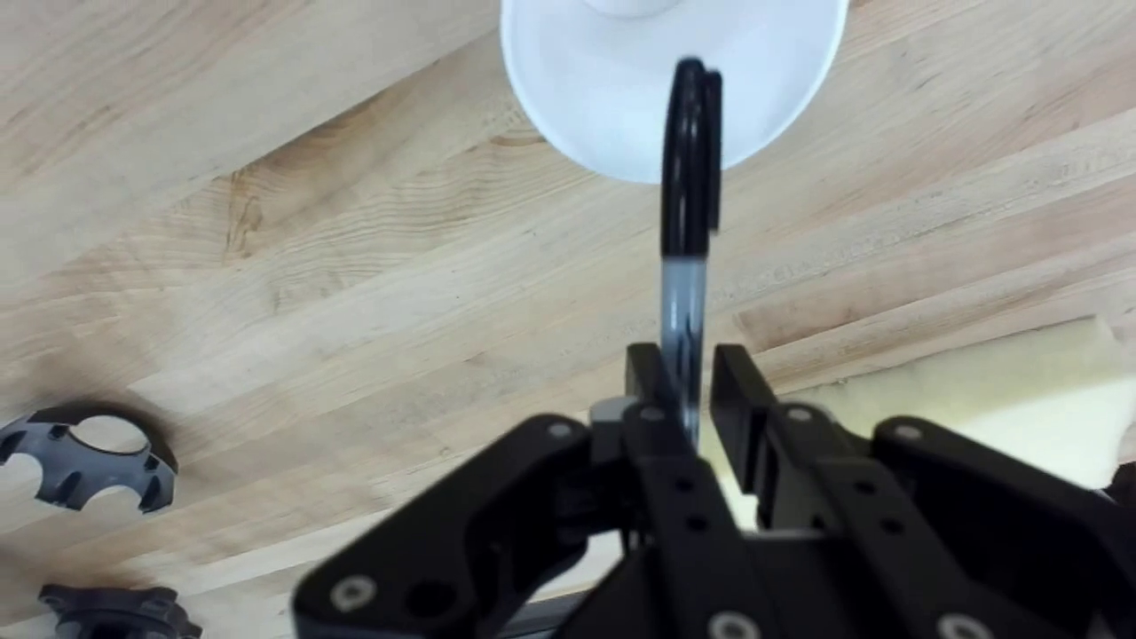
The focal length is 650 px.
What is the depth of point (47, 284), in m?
0.36
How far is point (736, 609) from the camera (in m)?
0.07
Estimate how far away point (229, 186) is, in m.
0.32
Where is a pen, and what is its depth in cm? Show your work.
Location: (683, 178)
Endpoints: (660, 250), (708, 251)
Size in the image = sqrt((708 - 660)**2 + (251 - 250)**2) = 48 px
Real size ~ 1.1 cm
Depth = focal length * real size / size in the image = 650 * 1.1 / 48 = 14.9 cm
